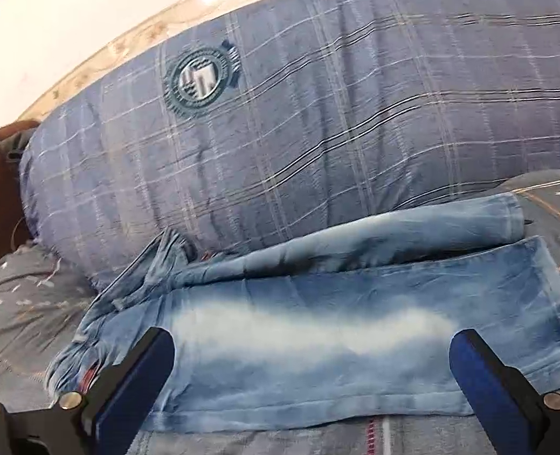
**Question:** The spot at (164,260) — depth? Reply in plain English.
**Answer:** The camera sees the spot at (164,260) at a depth of 23.5 inches.

**Question:** Could you estimate how far the spot at (166,239) is from the camera? Reply in plain English.
**Answer:** The camera sees the spot at (166,239) at a depth of 25.0 inches.

**Question:** the spot at (478,46) further from lens than the spot at (135,251)
Answer yes or no.
**Answer:** No.

**Question:** i need the depth for the spot at (264,182)
Reply in plain English.
**Answer:** The spot at (264,182) is at a depth of 23.1 inches.

**Question:** Roughly how far is the spot at (135,251) from the spot at (166,239) in the actual scene? Reply in plain English.
**Answer:** In the real scene, the spot at (135,251) and the spot at (166,239) are separated by 3.6 inches, point to point.

**Question:** Would you say the spot at (194,120) sits under 11 inches away from the camera? Answer yes or no.
**Answer:** No.

**Question:** What's the range from the camera to the spot at (175,78)? Reply in plain English.
**Answer:** Seen from the camera, the spot at (175,78) lies at a depth of 23.6 inches.

